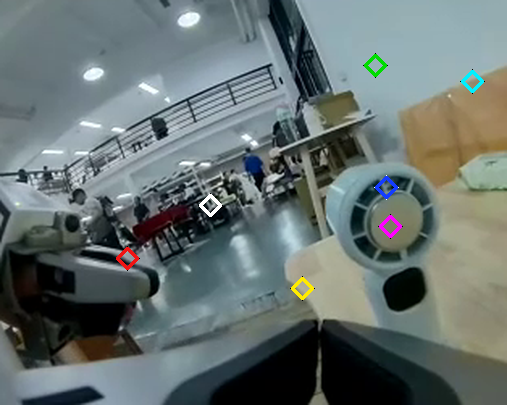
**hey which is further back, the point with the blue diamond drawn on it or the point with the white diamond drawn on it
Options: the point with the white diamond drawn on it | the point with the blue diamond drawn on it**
the point with the white diamond drawn on it

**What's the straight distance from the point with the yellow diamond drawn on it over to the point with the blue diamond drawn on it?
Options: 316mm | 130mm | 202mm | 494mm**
316mm

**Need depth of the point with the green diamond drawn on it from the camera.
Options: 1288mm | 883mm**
1288mm

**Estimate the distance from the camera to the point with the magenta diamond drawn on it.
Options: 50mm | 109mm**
109mm

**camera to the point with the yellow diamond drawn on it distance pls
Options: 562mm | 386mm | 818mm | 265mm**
386mm

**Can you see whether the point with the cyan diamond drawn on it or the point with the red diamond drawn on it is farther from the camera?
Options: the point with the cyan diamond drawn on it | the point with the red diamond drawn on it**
the point with the cyan diamond drawn on it

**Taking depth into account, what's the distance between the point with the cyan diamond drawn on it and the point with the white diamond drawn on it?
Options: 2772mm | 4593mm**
4593mm

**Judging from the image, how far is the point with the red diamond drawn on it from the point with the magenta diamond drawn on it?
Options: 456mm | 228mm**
228mm

